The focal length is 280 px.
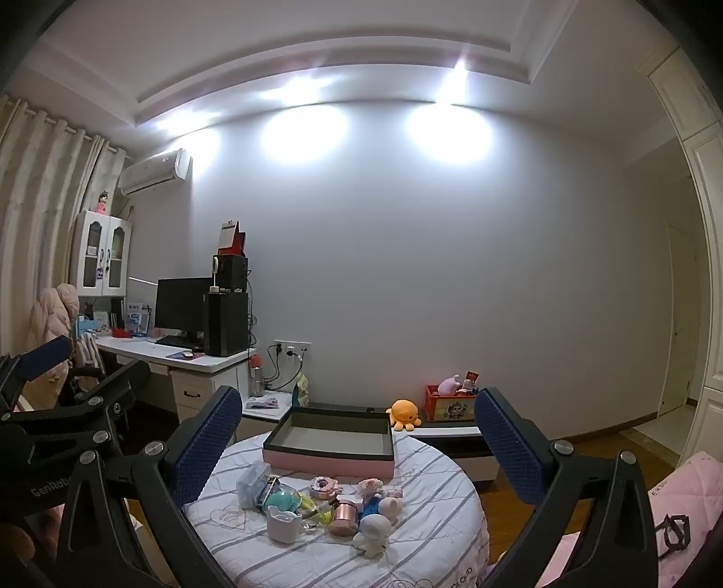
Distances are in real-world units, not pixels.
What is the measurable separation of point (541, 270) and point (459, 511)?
1738 mm

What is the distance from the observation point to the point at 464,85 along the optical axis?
1.365m

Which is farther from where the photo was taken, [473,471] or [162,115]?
[162,115]

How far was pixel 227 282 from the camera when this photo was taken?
148.2 cm

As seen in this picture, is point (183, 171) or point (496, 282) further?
point (183, 171)

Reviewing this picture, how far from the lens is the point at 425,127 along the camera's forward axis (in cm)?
163.4

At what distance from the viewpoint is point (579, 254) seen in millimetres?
1539

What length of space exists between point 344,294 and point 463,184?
3.547 feet

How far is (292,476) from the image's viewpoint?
49.1 centimetres

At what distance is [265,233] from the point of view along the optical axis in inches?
68.75

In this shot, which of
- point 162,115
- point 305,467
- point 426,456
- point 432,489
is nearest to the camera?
point 432,489

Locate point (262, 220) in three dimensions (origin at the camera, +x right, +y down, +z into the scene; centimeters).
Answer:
(-62.9, -60.4, 174.8)

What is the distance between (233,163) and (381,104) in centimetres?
120.4

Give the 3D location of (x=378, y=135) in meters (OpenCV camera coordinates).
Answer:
(0.161, -1.223, 1.667)

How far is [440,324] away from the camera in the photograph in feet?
5.420

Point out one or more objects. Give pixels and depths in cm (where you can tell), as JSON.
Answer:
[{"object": "copper cup", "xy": [345, 511], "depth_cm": 35.2}, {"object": "orange plush", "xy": [405, 414], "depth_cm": 137.7}, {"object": "clear plastic case", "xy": [253, 484]}, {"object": "white cup", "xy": [283, 523], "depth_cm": 30.6}, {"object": "red toy box", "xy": [448, 405], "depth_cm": 144.0}, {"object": "striped cloth", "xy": [434, 525], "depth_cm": 34.4}]

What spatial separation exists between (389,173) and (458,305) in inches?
37.67

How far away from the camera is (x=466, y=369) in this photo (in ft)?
5.378
